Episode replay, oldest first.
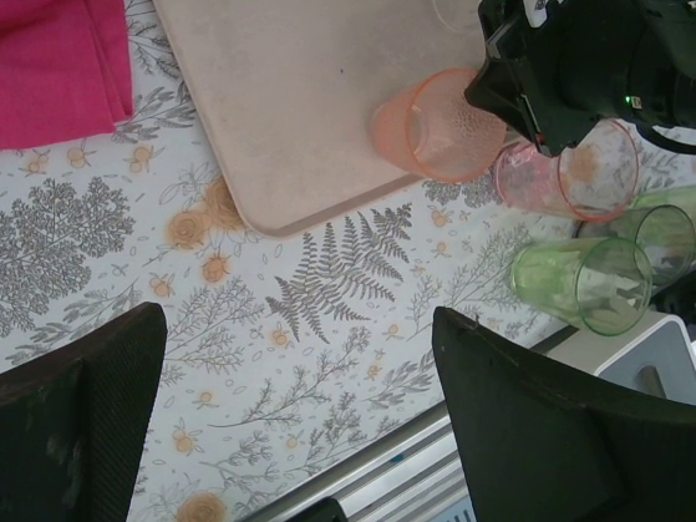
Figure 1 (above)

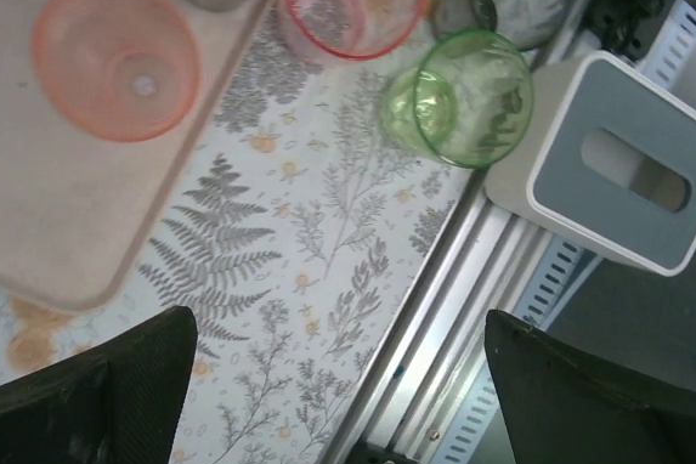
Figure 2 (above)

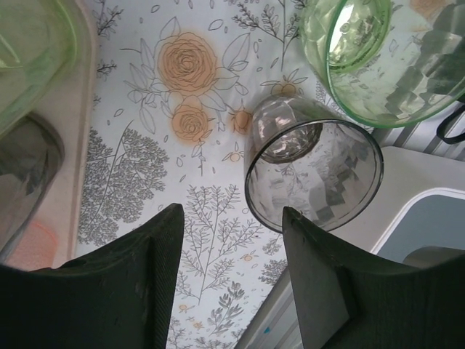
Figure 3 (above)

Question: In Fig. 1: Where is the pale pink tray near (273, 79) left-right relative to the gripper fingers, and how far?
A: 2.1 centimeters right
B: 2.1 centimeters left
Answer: B

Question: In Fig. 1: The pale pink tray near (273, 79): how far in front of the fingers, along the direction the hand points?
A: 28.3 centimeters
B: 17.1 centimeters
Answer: A

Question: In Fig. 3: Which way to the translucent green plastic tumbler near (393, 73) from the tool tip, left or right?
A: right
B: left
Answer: A

